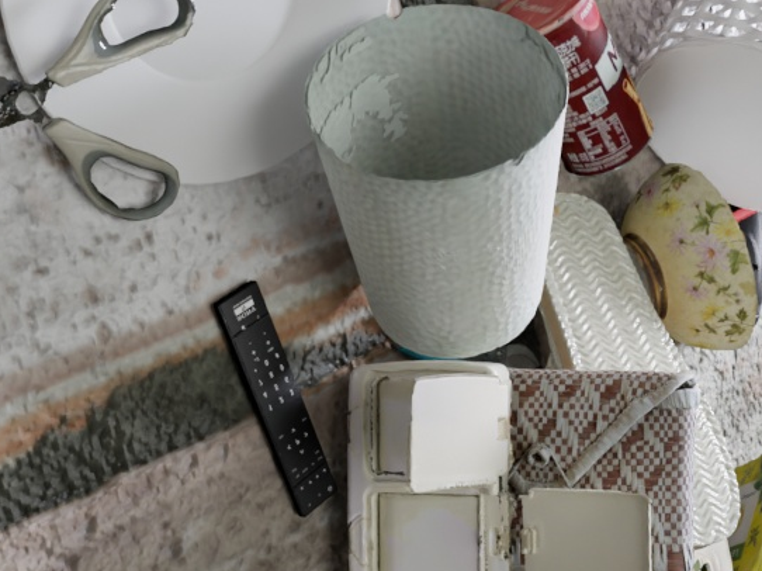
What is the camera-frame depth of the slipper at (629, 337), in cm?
86.8
